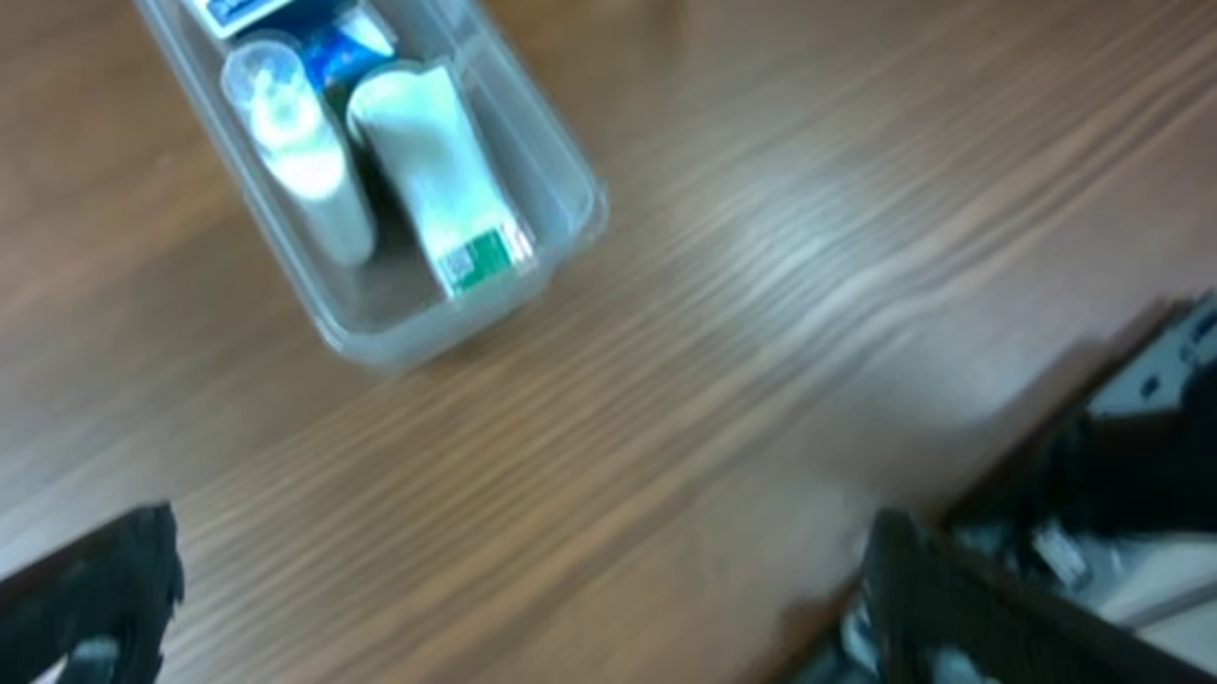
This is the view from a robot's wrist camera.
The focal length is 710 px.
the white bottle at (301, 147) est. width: 3 centimeters
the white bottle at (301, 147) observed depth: 29 centimeters
